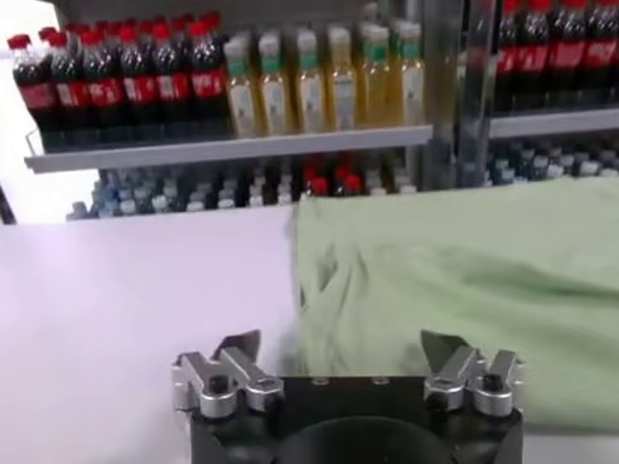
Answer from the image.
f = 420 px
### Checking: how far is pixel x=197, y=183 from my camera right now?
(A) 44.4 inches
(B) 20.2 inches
(A) 44.4 inches

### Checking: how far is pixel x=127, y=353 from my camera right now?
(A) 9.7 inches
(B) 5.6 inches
(A) 9.7 inches

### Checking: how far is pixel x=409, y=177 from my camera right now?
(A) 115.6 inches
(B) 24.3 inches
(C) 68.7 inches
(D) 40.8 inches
(D) 40.8 inches

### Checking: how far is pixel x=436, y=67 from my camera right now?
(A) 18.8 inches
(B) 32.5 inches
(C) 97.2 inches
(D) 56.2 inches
(B) 32.5 inches

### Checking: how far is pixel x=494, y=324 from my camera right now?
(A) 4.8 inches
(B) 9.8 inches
(B) 9.8 inches

